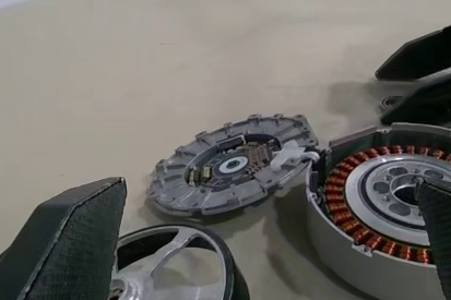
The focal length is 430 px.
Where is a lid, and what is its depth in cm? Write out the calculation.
Pixel: (227, 169)
Edge pixels: (148, 196), (315, 136)
Size in pixels = √((315 - 148)² + (196 - 136)²) = 177 px
True size ≈ 8.8 cm
Distance from the camera = focal length · true size / size in pixels = 430 · 8.8 / 177 = 21.4 cm
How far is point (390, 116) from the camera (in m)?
0.255
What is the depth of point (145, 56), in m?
0.390
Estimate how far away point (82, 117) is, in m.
0.308
